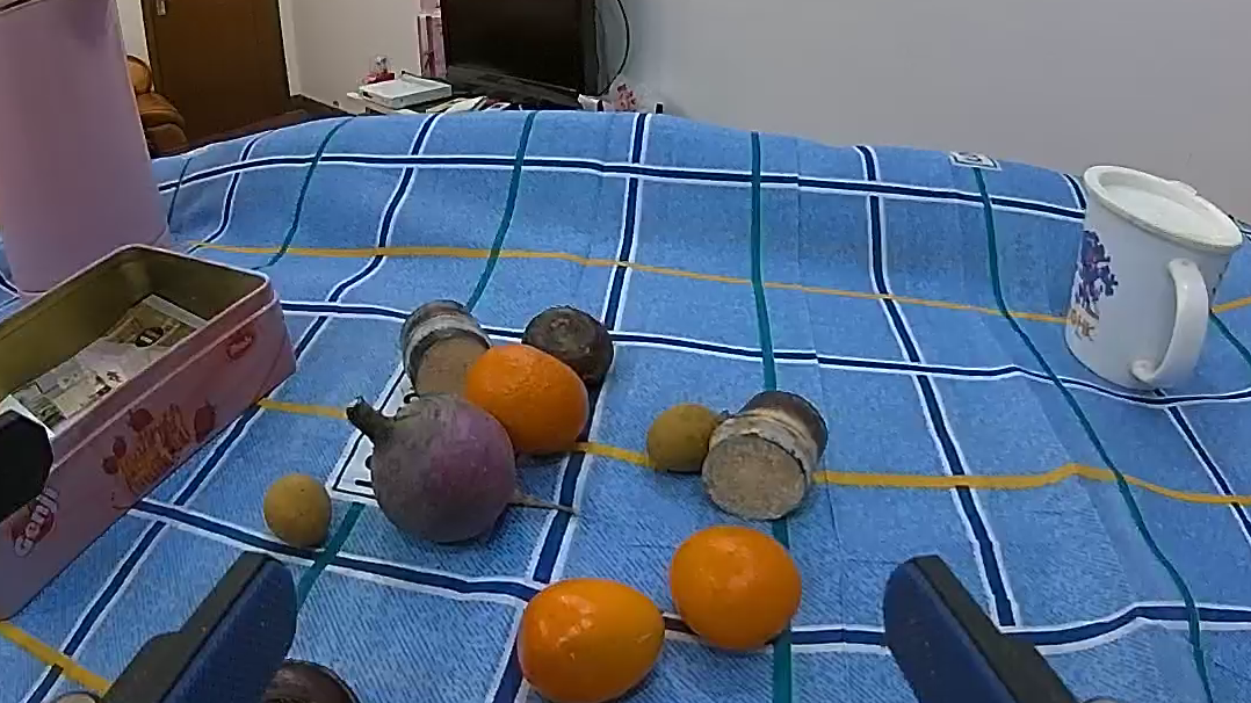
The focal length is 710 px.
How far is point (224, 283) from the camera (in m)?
0.332
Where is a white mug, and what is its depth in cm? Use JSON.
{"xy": [1156, 245], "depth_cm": 25.8}
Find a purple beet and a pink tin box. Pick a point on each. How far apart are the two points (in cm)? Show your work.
Purple beet: at (440, 455), depth ≈ 21.7 cm
Pink tin box: at (144, 428), depth ≈ 25.1 cm
Gap in the image plane ≈ 13.6 cm
Depth gap = 25.1 − 21.7 = 3.4 cm
Total distance = √(gap in the image plane² + depth gap²) = √(13.6² + 3.4²) = 14.0 cm
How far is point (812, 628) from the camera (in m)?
0.203
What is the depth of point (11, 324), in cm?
29.6
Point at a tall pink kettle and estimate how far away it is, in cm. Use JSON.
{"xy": [41, 57], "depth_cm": 33.2}
